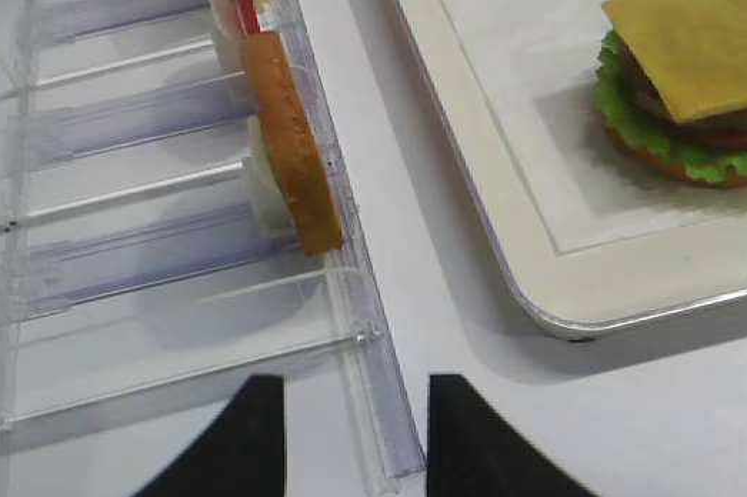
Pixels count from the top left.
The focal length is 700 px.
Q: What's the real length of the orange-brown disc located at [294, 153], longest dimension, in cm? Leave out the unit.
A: 9.6
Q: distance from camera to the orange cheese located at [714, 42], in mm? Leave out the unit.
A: 319
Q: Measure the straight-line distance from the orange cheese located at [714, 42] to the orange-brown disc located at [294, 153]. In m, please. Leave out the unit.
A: 0.202
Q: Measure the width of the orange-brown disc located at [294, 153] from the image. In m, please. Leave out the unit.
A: 0.020
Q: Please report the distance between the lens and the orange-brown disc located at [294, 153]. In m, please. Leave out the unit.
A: 0.265
